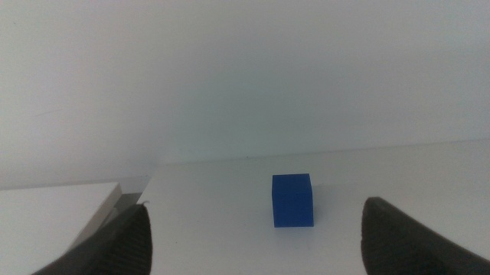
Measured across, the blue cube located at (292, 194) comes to 4.9 cm.
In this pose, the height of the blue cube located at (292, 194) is 5.2 cm.
